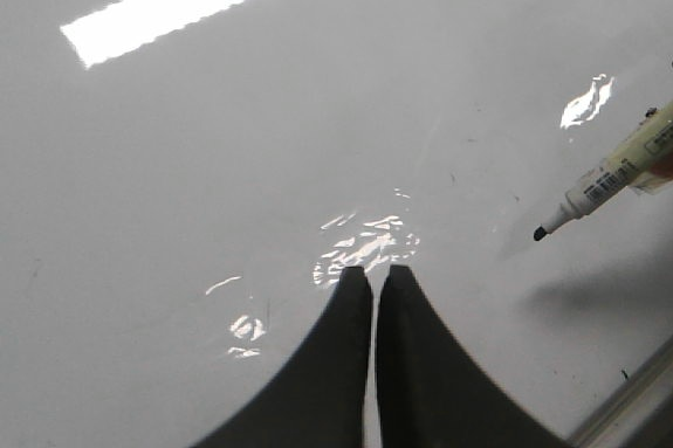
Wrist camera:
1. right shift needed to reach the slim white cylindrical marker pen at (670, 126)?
Yes.
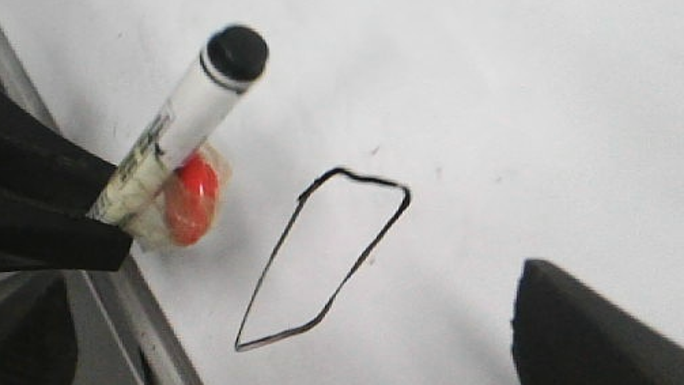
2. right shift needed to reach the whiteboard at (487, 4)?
Yes.
